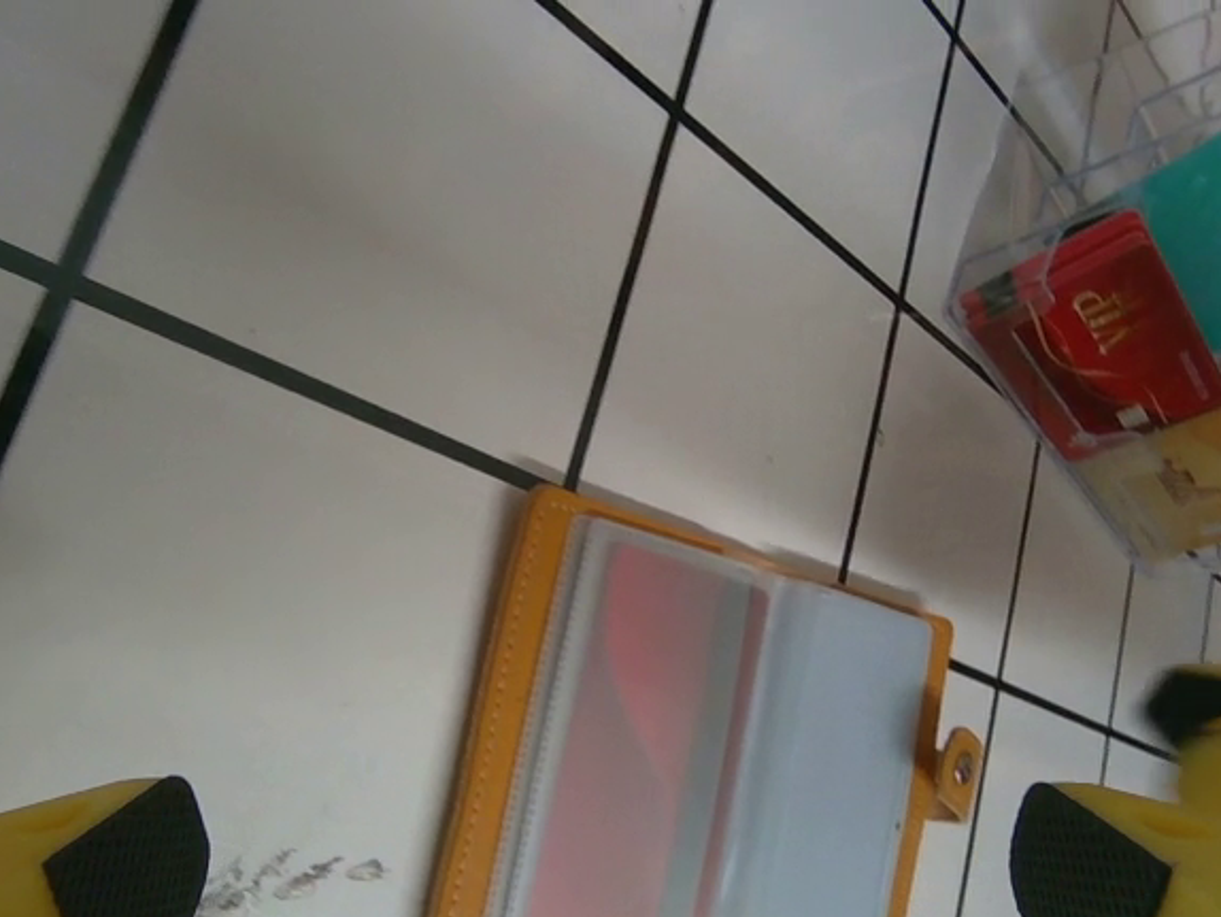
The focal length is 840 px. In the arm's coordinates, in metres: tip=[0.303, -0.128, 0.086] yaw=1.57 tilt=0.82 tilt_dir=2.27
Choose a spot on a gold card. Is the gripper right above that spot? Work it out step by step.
Gold card: pixel (1196, 479)
Where the gripper would land: (340, 710)
Gap right in the image ≈ 0.325 m
Gap up in the image ≈ 0.054 m
Image right, in the arm's axes = (cos(yaw), sin(yaw)) = (cos(1.57), sin(1.57)) = (0.001, 1.000)
Image up, in the arm's axes = (-sin(yaw), cos(yaw)) = (-1.000, 0.001)
Move = gap right · image right + gap up · image up = 0.325 · (0.001, 1.000) + 0.054 · (-1.000, 0.001) = (-0.054, 0.325) m
New position = tip + move = (0.303, -0.128) + (-0.054, 0.325) = (0.249, 0.197) m
Distance to move = √((-0.054)² + 0.325²) = 0.329 m
Lined up (within 0.02 m)? 0.329 ≥ 0.02, so no
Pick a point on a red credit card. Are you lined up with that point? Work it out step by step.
Red credit card: pixel (632, 767)
Where the gripper would land: (340, 710)
Gap right in the image ≈ 0.061 m
Gap up in the image ≈ -0.018 m
Image right, in the arm's axes = (cos(yaw), sin(yaw)) = (cos(1.57), sin(1.57)) = (0.001, 1.000)
Image up, in the arm's axes = (-sin(yaw), cos(yaw)) = (-1.000, 0.001)
Move = gap right · image right + gap up · image up = 0.061 · (0.001, 1.000) + (-0.018) · (-1.000, 0.001) = (0.018, 0.061) m
New position = tip + move = (0.303, -0.128) + (0.018, 0.061) = (0.321, -0.067) m
Distance to move = √(0.018² + 0.061²) = 0.064 m
Lined up (within 0.02 m)? 0.064 ≥ 0.02, so no
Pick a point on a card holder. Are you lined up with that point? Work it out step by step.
Card holder: pixel (709, 790)
Where the gripper would land: (340, 710)
Gap right in the image ≈ 0.084 m
Gap up in the image ≈ -0.027 m
Image right, in the arm's axes = (cos(yaw), sin(yaw)) = (cos(1.57), sin(1.57)) = (0.001, 1.000)
Image up, in the arm's axes = (-sin(yaw), cos(yaw)) = (-1.000, 0.001)
Move = gap right · image right + gap up · image up = 0.084 · (0.001, 1.000) + (-0.027) · (-1.000, 0.001) = (0.027, 0.084) m
New position = tip + move = (0.303, -0.128) + (0.027, 0.084) = (0.330, -0.044) m
Distance to move = √(0.027² + 0.084²) = 0.088 m
Lined up (within 0.02 m)? 0.088 ≥ 0.02, so no
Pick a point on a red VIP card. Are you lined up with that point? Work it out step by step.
Red VIP card: pixel (1098, 328)
Where the gripper would land: (340, 710)
Gap right in the image ≈ 0.238 m
Gap up in the image ≈ 0.100 m
Image right, in the arm's axes = (cos(yaw), sin(yaw)) = (cos(1.57), sin(1.57)) = (0.001, 1.000)
Image up, in the arm's axes = (-sin(yaw), cos(yaw)) = (-1.000, 0.001)
Move = gap right · image right + gap up · image up = 0.238 · (0.001, 1.000) + 0.100 · (-1.000, 0.001) = (-0.100, 0.238) m
New position = tip + move = (0.303, -0.128) + (-0.100, 0.238) = (0.203, 0.110) m
Distance to move = √((-0.100)² + 0.238²) = 0.258 m
Lined up (within 0.02 m)? 0.258 ≥ 0.02, so no
